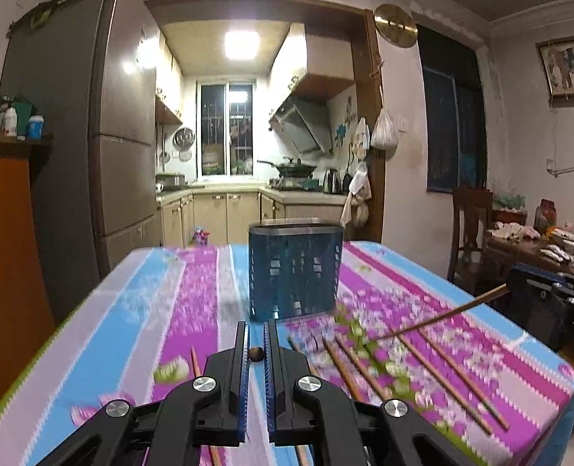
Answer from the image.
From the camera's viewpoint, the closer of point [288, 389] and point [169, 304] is point [288, 389].
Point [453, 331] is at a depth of 38 cm.
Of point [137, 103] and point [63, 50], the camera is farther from point [137, 103].
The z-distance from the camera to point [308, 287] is 42 cm.
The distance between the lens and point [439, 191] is 181 cm.
